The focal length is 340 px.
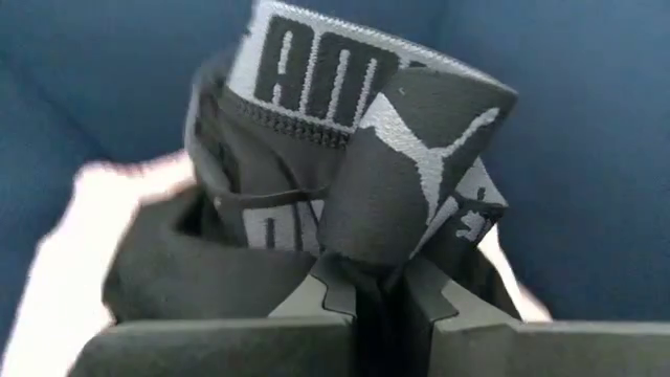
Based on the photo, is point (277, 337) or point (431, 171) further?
point (431, 171)

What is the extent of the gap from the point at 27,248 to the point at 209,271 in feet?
0.461

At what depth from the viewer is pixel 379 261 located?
0.075 metres

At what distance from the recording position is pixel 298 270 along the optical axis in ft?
0.317

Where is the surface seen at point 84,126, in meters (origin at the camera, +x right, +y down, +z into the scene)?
(-0.151, -0.039, 0.201)

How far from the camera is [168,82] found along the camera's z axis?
0.192 metres

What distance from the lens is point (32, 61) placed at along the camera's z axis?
166mm

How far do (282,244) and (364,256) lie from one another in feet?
0.118

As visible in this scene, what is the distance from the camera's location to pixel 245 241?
0.335 feet

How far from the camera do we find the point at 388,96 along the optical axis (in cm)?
6.8

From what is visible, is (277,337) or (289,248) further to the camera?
(289,248)

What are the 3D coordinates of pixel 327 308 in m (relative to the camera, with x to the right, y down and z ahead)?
(-0.002, 0.021, 0.061)

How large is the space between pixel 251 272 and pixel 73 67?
0.162 metres

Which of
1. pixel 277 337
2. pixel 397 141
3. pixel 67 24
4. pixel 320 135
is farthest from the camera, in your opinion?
pixel 67 24

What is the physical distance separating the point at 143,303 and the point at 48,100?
15.4 cm

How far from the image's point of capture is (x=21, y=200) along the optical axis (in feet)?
0.555

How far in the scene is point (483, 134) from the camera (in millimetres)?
67
